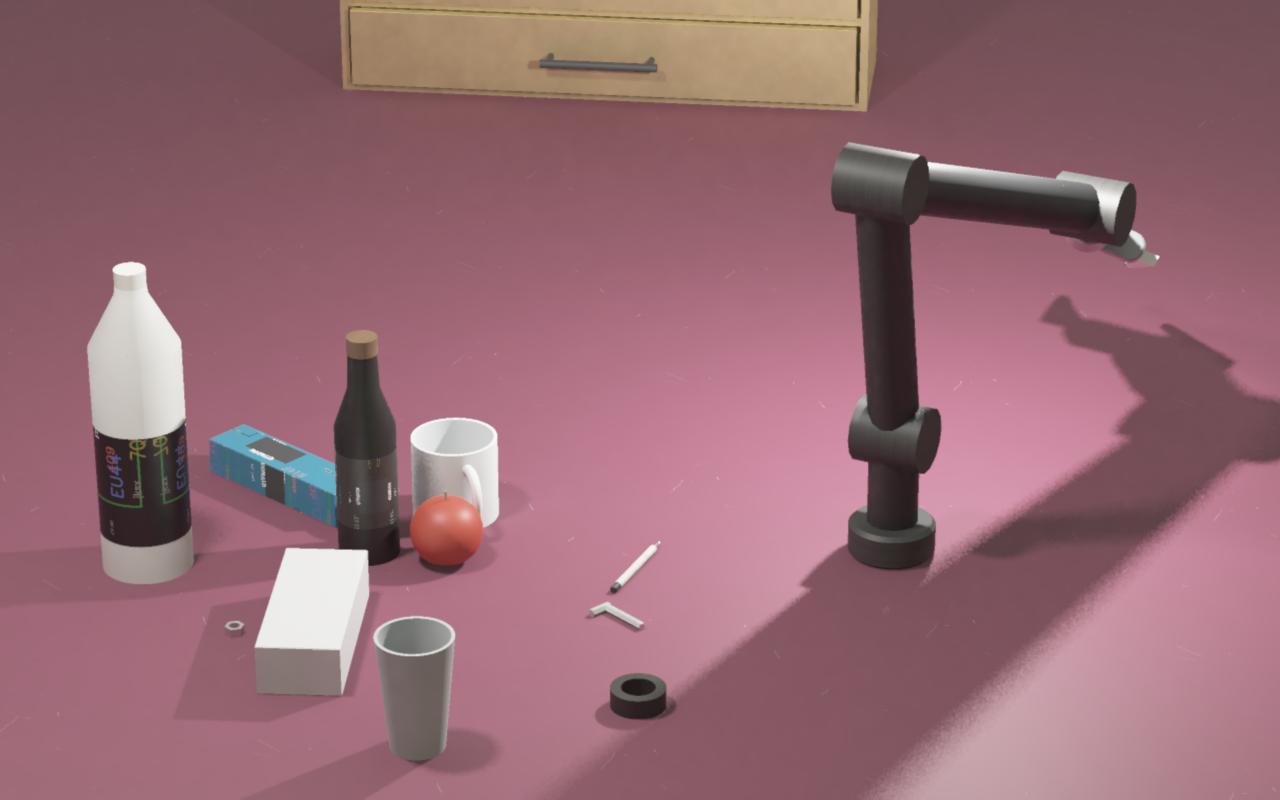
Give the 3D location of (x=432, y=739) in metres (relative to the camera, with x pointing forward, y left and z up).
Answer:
(3.270, 0.183, -0.299)

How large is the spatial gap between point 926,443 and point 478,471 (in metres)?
0.443

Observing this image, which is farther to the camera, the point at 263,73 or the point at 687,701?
the point at 263,73

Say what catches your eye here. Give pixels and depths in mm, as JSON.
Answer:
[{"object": "pen", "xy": [634, 568], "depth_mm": 3587}]

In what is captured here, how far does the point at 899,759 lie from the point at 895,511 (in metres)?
0.374

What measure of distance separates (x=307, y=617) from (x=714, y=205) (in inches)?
46.36

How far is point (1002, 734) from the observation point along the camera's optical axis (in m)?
3.316

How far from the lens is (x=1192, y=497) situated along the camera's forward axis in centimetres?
373.7

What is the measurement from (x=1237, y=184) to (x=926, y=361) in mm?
654

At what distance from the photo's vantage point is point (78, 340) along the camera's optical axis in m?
4.084

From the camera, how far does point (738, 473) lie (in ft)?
12.423

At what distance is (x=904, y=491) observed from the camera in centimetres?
357.9

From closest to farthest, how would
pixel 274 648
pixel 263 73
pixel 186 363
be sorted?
pixel 274 648 < pixel 186 363 < pixel 263 73

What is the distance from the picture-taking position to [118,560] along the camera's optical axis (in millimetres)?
3569

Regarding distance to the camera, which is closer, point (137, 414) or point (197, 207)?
point (137, 414)

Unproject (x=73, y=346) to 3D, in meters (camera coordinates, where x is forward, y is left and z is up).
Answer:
(4.069, 0.620, 0.059)

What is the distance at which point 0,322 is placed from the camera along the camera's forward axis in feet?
13.541

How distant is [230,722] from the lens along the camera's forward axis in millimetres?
3336
